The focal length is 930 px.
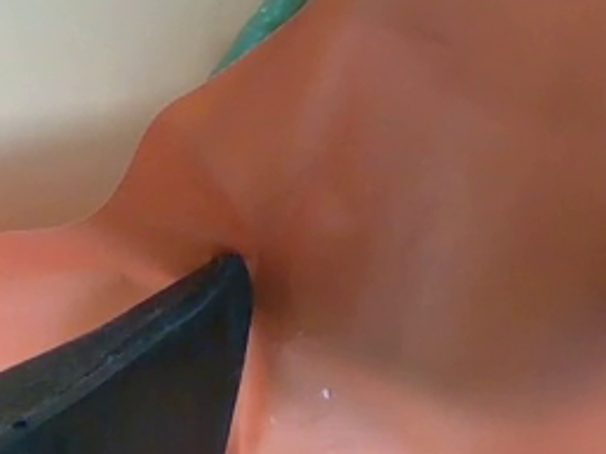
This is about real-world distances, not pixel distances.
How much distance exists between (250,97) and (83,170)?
0.031 m

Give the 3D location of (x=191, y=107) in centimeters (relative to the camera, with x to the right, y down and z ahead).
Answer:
(-1.6, -1.8, 14.2)

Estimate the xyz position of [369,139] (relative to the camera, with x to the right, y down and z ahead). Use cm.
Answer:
(1.0, -1.3, 13.8)

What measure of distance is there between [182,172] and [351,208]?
0.026 meters

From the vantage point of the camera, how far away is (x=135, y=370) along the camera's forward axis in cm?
10.9

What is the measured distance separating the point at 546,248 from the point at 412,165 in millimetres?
26

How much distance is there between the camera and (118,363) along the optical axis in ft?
0.353

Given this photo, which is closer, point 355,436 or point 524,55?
point 524,55

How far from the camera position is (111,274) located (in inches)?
6.14

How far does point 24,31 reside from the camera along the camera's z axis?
0.147m

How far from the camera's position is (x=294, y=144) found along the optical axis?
14.1cm

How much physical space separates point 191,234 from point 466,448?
6.0 centimetres

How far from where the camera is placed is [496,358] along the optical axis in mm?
153

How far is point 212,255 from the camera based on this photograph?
0.153 m

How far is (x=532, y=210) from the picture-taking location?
0.463 feet

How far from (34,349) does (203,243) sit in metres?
0.034

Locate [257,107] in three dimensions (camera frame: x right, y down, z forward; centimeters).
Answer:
(-0.7, -1.8, 14.0)

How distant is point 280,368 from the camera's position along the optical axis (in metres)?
0.160

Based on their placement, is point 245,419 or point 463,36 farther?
point 245,419

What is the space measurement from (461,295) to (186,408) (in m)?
0.047

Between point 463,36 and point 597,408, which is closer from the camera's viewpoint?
point 463,36
